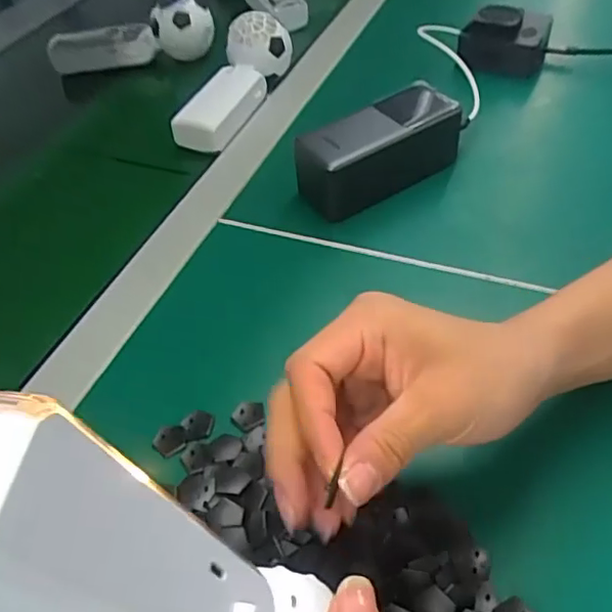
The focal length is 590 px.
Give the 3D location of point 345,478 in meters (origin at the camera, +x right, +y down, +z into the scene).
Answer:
(0.014, 0.061, 0.206)

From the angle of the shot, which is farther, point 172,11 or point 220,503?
point 172,11

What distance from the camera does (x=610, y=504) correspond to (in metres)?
0.285

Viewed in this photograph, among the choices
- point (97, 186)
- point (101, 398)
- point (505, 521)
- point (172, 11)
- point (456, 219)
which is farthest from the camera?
point (172, 11)

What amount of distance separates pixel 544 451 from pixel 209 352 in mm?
215

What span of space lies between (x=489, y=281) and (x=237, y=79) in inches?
12.86

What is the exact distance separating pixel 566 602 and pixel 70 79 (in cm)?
67.1

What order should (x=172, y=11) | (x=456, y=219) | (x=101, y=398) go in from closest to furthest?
1. (x=101, y=398)
2. (x=456, y=219)
3. (x=172, y=11)

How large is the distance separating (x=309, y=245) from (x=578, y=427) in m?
0.227

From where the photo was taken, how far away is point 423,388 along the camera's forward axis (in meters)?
0.228

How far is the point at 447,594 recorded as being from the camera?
0.254 m

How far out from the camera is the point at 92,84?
26.31 inches

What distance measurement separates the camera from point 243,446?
327 mm

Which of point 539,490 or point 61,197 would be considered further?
point 61,197

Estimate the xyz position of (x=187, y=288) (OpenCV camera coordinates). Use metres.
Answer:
(-0.081, -0.012, 0.413)

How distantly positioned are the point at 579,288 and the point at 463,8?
0.693 m

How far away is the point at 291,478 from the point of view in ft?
0.726

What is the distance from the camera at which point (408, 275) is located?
0.418 meters

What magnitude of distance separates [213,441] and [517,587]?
0.174 meters

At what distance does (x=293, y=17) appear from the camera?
0.710m

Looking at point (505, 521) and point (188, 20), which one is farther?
point (188, 20)

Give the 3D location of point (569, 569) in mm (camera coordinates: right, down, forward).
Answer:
(126, 126, 274)

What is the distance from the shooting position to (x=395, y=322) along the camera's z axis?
23.7cm
